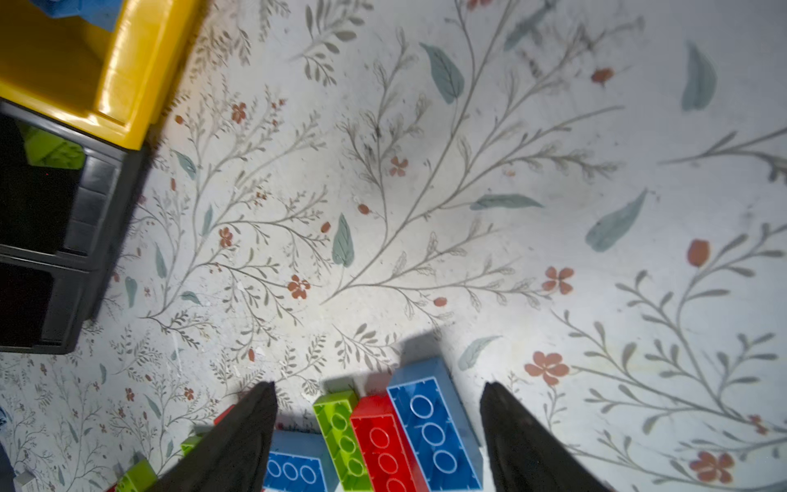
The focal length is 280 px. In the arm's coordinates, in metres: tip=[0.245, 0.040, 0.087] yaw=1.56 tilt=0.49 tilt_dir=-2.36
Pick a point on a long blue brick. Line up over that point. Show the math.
Long blue brick: pixel (430, 422)
Spot straight below the gripper: (431, 312)
Offset right in the image: about 0.005 m
Offset up in the image: about -0.053 m
Image right, in the arm's axes = (cos(yaw), sin(yaw)) = (cos(1.56), sin(1.56)) = (0.011, 1.000)
Image up, in the arm's axes = (-sin(yaw), cos(yaw)) = (-1.000, 0.011)
Move = offset right * image right + offset up * image up = 0.005 * (0.011, 1.000) + (-0.053) * (-1.000, 0.011) = (0.053, 0.004) m
Goal = tip + move = (0.245, 0.040) + (0.053, 0.004) = (0.298, 0.044) m
Length of the move = sqrt(0.053^2 + 0.004^2) = 0.053 m
Already lined up (within 0.02 m)? 0.053 >= 0.02, so no
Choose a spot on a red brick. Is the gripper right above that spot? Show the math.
Red brick: pixel (383, 447)
Spot straight below the gripper: (431, 312)
Offset right in the image: about -0.024 m
Offset up in the image: about -0.077 m
Image right, in the arm's axes = (cos(yaw), sin(yaw)) = (cos(1.56), sin(1.56)) = (0.011, 1.000)
Image up, in the arm's axes = (-sin(yaw), cos(yaw)) = (-1.000, 0.011)
Move = offset right * image right + offset up * image up = -0.024 * (0.011, 1.000) + (-0.077) * (-1.000, 0.011) = (0.077, -0.025) m
Goal = tip + move = (0.245, 0.040) + (0.077, -0.025) = (0.322, 0.015) m
Length of the move = sqrt(0.077^2 + (-0.025)^2) = 0.081 m
Lined up (within 0.02 m)? 0.081 >= 0.02, so no
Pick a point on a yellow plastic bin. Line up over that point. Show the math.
Yellow plastic bin: pixel (119, 85)
Spot straight below the gripper: (431, 312)
Offset right in the image: about -0.203 m
Offset up in the image: about 0.135 m
Image right, in the arm's axes = (cos(yaw), sin(yaw)) = (cos(1.56), sin(1.56)) = (0.011, 1.000)
Image up, in the arm's axes = (-sin(yaw), cos(yaw)) = (-1.000, 0.011)
Move = offset right * image right + offset up * image up = -0.203 * (0.011, 1.000) + 0.135 * (-1.000, 0.011) = (-0.137, -0.202) m
Goal = tip + move = (0.245, 0.040) + (-0.137, -0.202) = (0.108, -0.162) m
Length of the move = sqrt((-0.137)^2 + (-0.202)^2) = 0.244 m
Already lined up (within 0.02 m)? 0.244 >= 0.02, so no
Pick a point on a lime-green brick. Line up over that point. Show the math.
Lime-green brick: pixel (340, 431)
Spot straight below the gripper: (431, 312)
Offset right in the image: about -0.060 m
Offset up in the image: about -0.086 m
Image right, in the arm's axes = (cos(yaw), sin(yaw)) = (cos(1.56), sin(1.56)) = (0.011, 1.000)
Image up, in the arm's axes = (-sin(yaw), cos(yaw)) = (-1.000, 0.011)
Move = offset right * image right + offset up * image up = -0.060 * (0.011, 1.000) + (-0.086) * (-1.000, 0.011) = (0.085, -0.061) m
Goal = tip + move = (0.245, 0.040) + (0.085, -0.061) = (0.330, -0.021) m
Length of the move = sqrt(0.085^2 + (-0.061)^2) = 0.105 m
Already lined up (within 0.02 m)? 0.105 >= 0.02, so no
